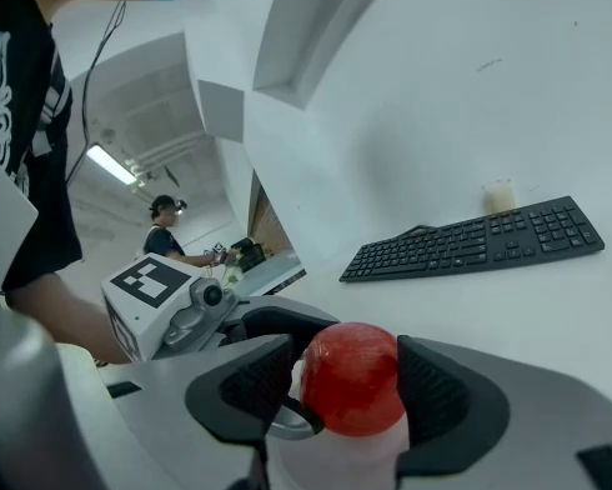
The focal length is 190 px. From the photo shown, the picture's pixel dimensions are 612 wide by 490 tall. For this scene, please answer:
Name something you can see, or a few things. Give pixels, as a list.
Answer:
- apple (351, 376)

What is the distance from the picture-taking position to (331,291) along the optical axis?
0.436 metres

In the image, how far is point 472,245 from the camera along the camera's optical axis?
0.223 m

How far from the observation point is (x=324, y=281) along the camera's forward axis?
1.691 feet

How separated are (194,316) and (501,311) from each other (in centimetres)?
30.1

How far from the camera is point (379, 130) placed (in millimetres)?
444

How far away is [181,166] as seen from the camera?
3.392 metres

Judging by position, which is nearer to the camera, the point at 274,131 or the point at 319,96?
the point at 319,96

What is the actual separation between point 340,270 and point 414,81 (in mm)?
502

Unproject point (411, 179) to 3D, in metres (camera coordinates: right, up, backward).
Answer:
(0.272, 0.176, -0.430)

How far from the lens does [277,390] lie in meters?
0.092

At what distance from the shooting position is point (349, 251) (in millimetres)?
601

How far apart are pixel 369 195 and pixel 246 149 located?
789 millimetres

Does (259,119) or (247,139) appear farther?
(247,139)

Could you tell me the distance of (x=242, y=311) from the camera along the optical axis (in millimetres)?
167

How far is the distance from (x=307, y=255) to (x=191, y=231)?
4.990 m

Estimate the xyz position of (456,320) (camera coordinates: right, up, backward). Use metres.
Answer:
(0.175, -0.093, -0.171)

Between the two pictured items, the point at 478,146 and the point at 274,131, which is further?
the point at 274,131
